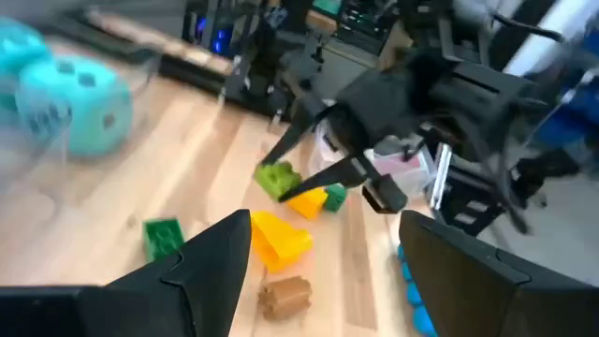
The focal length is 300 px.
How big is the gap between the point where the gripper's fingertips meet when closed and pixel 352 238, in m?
0.318

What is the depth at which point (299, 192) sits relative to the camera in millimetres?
287

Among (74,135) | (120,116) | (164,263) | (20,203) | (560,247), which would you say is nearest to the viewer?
(164,263)

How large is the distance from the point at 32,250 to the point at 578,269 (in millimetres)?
3157

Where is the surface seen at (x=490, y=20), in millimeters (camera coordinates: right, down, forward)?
(178, -142, 282)

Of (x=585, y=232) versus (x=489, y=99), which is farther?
(x=585, y=232)

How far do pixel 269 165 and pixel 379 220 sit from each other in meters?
0.245

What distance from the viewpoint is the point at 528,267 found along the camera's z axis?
6.4 centimetres

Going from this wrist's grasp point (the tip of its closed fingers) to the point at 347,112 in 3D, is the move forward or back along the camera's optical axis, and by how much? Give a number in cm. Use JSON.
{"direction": "forward", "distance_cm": 16.1}

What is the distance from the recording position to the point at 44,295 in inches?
1.36

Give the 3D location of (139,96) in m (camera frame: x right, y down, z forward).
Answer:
(-0.256, -0.118, 0.478)

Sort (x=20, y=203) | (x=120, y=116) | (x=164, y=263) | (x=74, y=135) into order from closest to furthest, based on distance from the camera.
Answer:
(x=164, y=263), (x=20, y=203), (x=74, y=135), (x=120, y=116)

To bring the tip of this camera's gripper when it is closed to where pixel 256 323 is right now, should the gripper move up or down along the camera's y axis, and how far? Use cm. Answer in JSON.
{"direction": "down", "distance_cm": 12.2}

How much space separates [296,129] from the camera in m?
0.287

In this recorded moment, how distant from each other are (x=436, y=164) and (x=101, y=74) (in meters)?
0.545

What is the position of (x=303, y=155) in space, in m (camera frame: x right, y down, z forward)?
(0.004, -0.027, 0.524)

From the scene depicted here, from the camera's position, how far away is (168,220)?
303mm

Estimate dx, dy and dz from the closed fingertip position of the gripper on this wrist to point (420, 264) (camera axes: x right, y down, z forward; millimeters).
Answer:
(26, 9, -19)

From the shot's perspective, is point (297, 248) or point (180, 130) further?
point (180, 130)

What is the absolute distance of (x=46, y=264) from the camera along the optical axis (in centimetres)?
25.2

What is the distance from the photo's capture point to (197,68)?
58.5cm

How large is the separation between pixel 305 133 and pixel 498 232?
2.504 m

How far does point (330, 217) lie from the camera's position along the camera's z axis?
42.9 cm

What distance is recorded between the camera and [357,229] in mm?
431

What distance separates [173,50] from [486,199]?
74.2cm

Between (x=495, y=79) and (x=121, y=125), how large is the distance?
15.70 inches

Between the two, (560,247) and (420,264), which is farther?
(560,247)
